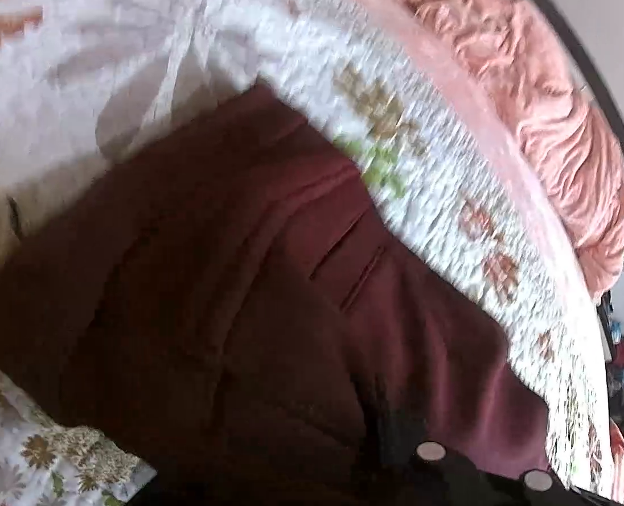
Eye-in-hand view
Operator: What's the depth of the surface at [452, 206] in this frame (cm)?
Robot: 32.3 cm, roughly.
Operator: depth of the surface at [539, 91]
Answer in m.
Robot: Depth: 0.928 m.
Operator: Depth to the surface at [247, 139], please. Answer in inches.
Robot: Its depth is about 6.5 in.
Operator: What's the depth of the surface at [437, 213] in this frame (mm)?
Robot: Looks like 292 mm.
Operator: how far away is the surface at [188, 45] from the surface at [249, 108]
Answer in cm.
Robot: The distance is about 6.9 cm.
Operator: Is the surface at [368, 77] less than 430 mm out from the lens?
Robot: Yes
